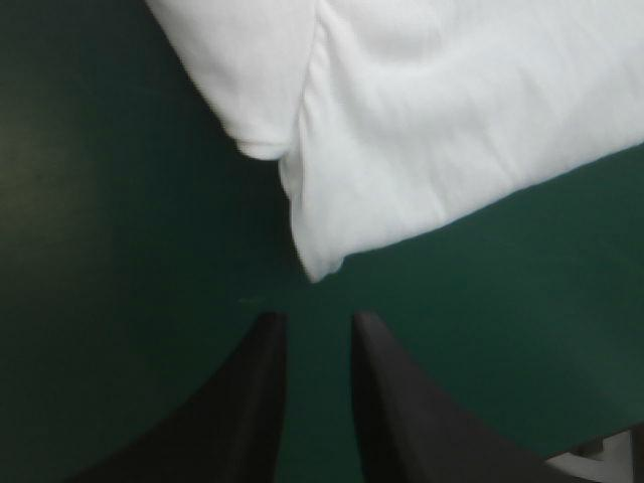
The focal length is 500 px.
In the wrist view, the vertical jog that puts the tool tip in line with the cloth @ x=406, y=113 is five centimetres up.
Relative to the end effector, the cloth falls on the right.
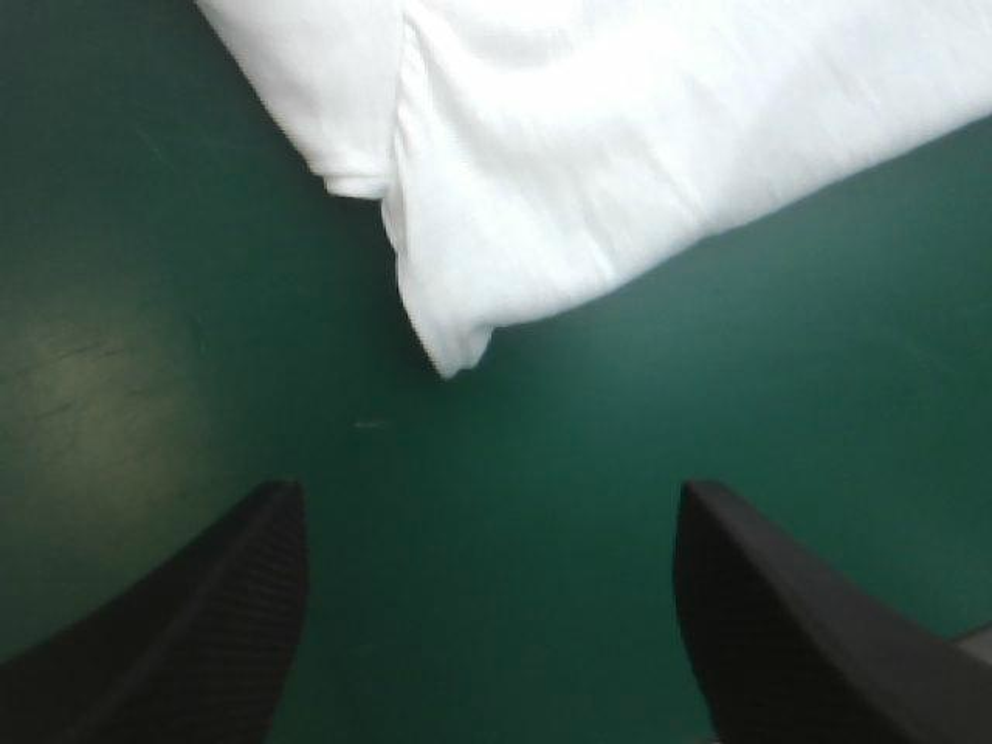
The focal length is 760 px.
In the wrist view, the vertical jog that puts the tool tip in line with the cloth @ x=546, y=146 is five centimetres up.
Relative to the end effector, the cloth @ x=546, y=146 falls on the right.
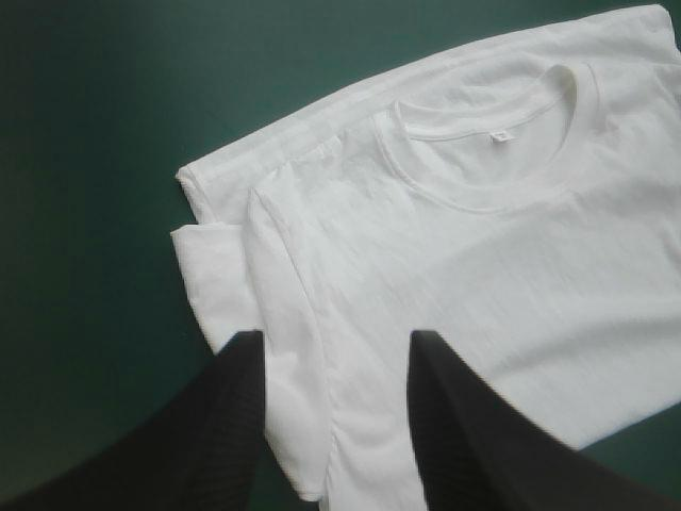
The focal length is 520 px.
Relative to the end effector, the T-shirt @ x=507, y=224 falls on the right.
